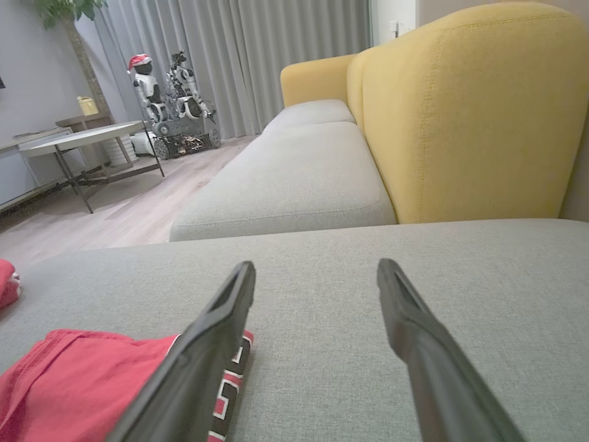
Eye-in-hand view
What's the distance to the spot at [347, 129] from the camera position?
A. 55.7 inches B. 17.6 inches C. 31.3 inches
A
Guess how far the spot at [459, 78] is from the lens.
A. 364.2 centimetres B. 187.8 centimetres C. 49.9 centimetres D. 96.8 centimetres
C
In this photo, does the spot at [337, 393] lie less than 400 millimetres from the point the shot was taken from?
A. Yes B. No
A
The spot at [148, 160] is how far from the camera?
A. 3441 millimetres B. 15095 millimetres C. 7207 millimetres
A
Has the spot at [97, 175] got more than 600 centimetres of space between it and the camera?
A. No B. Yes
A
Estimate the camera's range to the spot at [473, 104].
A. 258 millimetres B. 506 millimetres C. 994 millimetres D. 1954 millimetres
B
